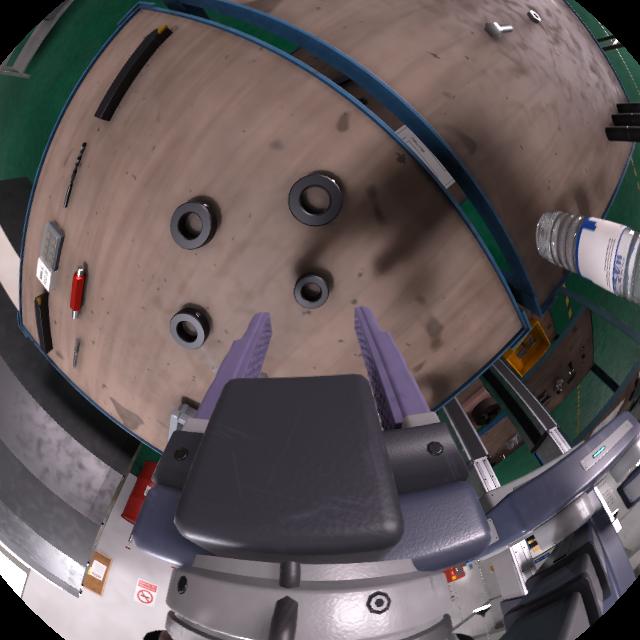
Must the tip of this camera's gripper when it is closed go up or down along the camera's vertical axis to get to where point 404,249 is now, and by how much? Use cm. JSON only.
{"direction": "up", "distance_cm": 6.3}

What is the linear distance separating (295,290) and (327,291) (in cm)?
2.7

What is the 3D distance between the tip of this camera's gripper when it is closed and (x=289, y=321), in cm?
6.8

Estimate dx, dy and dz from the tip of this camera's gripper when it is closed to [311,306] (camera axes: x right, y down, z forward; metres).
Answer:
(-0.002, -0.012, 0.042)

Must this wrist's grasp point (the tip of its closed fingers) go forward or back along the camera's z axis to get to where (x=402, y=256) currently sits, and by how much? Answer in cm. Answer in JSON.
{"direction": "forward", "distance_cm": 3.8}

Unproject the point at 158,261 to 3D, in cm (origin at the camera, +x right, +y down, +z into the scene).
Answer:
(-15.8, -5.7, 20.1)

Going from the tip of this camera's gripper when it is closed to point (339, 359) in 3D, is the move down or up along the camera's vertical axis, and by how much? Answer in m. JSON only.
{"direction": "down", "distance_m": 0.041}

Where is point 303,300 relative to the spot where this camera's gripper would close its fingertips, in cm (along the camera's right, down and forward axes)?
(-0.9, -1.7, 4.0)

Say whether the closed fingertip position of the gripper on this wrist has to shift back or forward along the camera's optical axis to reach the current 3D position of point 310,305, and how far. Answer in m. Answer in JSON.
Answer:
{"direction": "forward", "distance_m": 0.042}

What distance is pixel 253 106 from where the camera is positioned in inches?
5.73

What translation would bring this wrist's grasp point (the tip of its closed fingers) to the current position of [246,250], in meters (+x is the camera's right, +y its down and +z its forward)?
(-0.059, -0.061, 0.033)

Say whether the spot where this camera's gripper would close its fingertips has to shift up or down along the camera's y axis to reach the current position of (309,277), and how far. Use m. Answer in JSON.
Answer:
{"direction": "up", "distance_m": 0.035}

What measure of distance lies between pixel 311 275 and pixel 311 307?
0.092 ft

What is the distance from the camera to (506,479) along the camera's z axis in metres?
2.689

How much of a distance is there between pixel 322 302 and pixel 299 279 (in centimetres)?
2.8

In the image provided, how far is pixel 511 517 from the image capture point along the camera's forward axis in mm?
231

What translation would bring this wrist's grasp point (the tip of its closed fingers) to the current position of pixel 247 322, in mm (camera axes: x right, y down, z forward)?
(-65, 2, 63)

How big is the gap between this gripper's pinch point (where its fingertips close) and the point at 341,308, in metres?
0.065

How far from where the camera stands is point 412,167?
17.2 cm

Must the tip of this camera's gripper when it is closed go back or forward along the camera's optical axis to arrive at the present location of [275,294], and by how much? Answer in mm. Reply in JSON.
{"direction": "forward", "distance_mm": 52}
